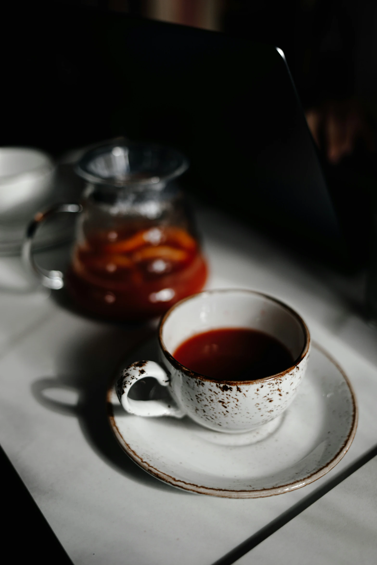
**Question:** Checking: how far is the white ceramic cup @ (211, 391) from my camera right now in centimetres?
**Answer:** The distance from the camera to the white ceramic cup @ (211, 391) is 34.6 cm.

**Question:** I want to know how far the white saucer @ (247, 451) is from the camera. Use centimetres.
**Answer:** The white saucer @ (247, 451) has a depth from the camera of 37.0 cm.

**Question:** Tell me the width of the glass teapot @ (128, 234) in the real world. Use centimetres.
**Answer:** The span of the glass teapot @ (128, 234) from edge to edge is 13.3 cm.

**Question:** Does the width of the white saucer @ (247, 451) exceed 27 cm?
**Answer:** No

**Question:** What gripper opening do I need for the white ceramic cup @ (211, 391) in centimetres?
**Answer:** The estimated width of the white ceramic cup @ (211, 391) is 8.3 cm.

